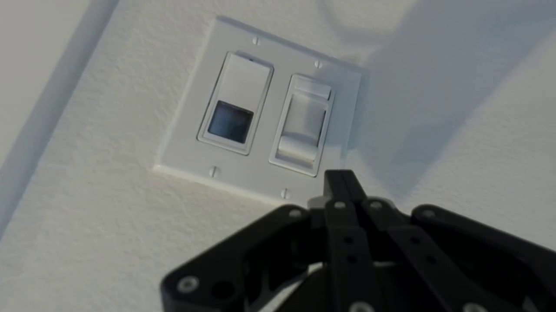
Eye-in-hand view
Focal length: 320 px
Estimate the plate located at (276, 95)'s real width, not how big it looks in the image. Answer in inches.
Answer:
Around 4.5 inches.
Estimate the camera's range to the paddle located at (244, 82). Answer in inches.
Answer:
Around 8.4 inches.
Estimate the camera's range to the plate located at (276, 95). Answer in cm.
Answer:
Around 21.5 centimetres.
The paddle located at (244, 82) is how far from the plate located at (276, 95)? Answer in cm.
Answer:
Around 2.3 centimetres.
